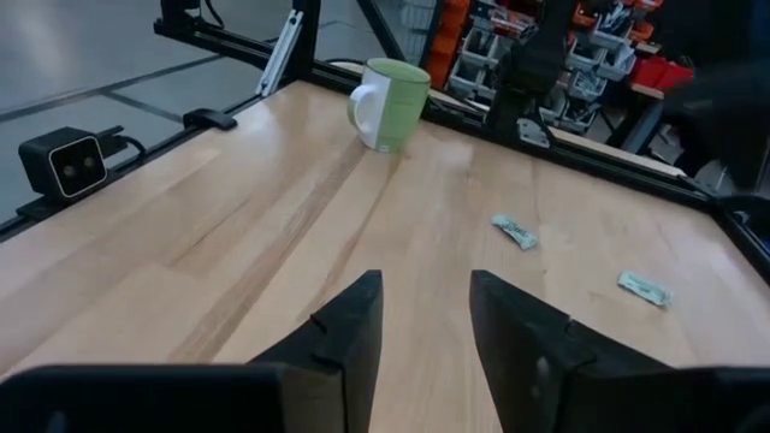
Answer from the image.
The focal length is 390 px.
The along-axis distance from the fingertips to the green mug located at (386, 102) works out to 15.6 inches.
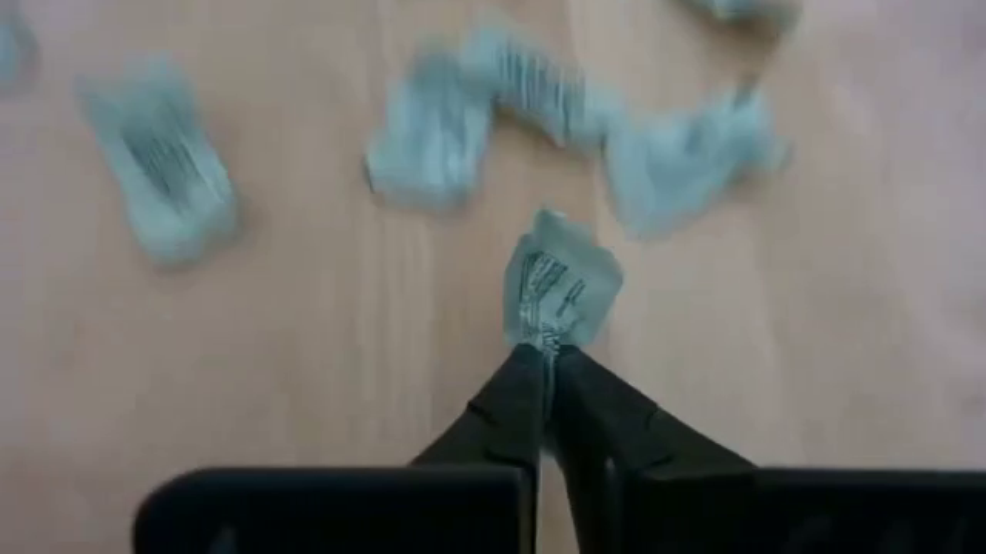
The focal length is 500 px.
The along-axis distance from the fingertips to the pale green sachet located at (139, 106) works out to 2.2 inches.
